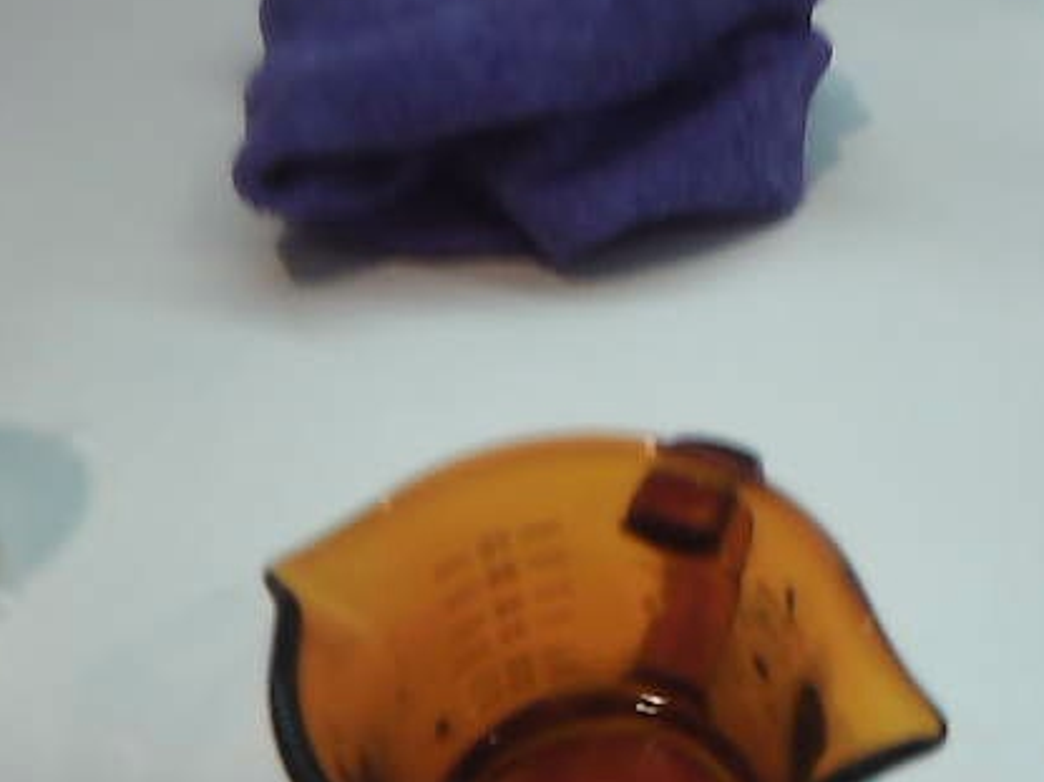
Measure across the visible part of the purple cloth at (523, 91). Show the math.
Physical span ≈ 12.1 cm
Edge pixels: (247, 91), (811, 91)
Apparent span = 811 − 247 = 564 px
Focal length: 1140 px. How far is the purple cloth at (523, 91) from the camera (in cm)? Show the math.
Distance = focal length × physical span / apparent span = 1140 × 12.1 / 564 = 24.5 cm
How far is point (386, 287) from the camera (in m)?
0.250
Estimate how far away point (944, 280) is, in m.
0.257
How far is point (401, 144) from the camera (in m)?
0.233
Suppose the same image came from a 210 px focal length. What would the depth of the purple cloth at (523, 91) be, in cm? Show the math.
Distance = focal length × physical span / apparent span = 210 × 12.1 / 564 = 4.5 cm
